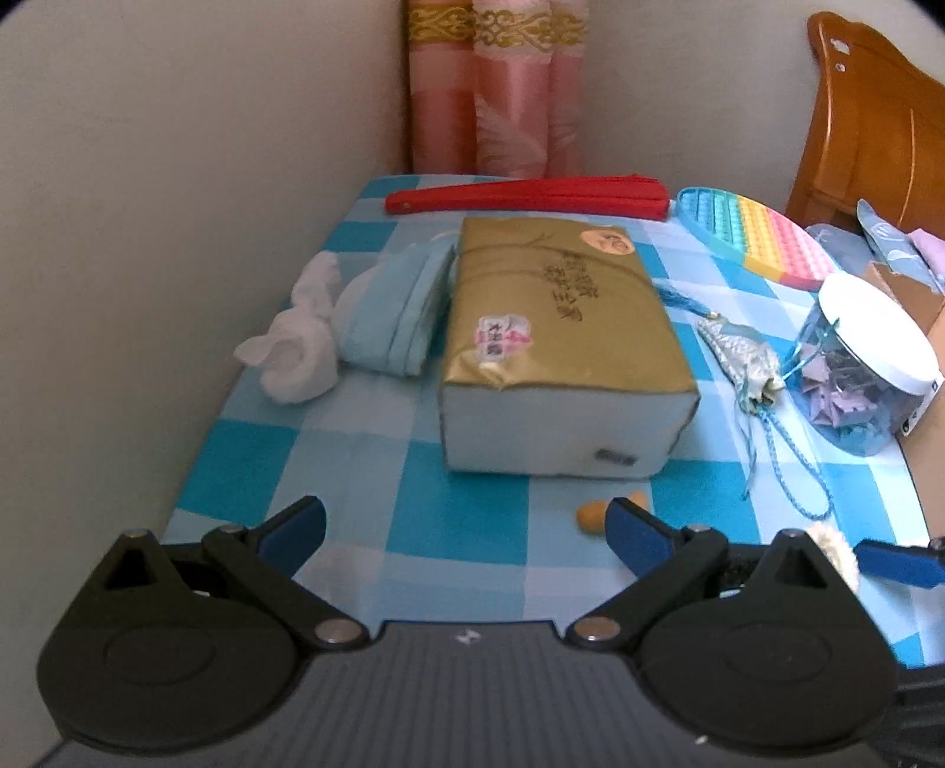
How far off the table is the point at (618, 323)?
0.062 m
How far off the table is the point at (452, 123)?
0.032 m
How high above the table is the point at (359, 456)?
0.000 m
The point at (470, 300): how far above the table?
0.062 m
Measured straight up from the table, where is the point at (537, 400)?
0.052 m
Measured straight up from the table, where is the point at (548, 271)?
0.062 m
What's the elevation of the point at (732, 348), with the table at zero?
0.018 m
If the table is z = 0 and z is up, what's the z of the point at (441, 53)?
0.136 m
